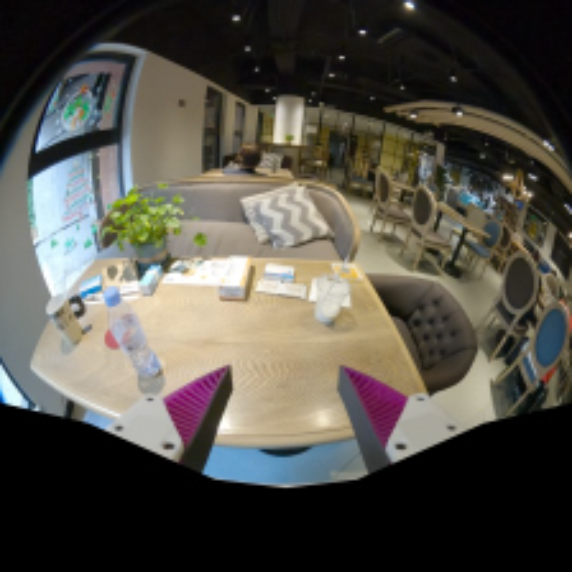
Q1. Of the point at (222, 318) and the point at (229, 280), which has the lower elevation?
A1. The point at (222, 318).

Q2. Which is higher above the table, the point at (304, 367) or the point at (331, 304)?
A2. The point at (331, 304).

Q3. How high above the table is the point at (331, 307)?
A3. About 2.0 in.

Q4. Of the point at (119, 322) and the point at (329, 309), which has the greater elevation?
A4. The point at (119, 322).

